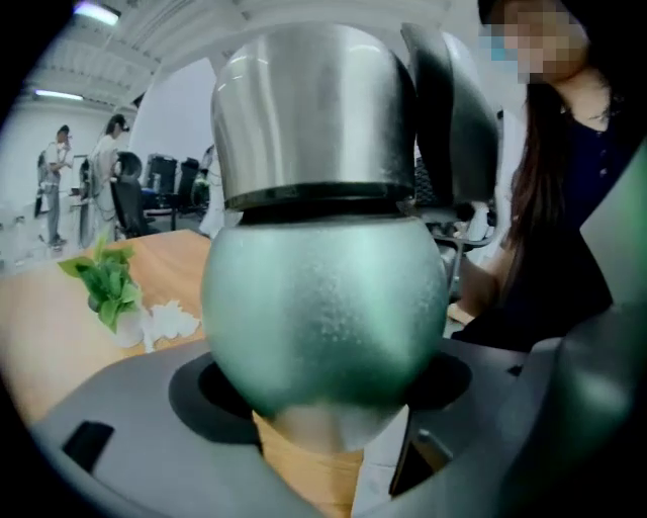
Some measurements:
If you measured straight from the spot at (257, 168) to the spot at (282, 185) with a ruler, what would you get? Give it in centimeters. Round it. 1cm
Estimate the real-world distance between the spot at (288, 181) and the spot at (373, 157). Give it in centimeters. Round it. 3cm
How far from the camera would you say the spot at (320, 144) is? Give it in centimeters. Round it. 4cm
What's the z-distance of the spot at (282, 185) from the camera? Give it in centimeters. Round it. 4cm
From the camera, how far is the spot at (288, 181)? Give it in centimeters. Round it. 4cm
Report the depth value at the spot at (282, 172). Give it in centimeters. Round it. 4cm
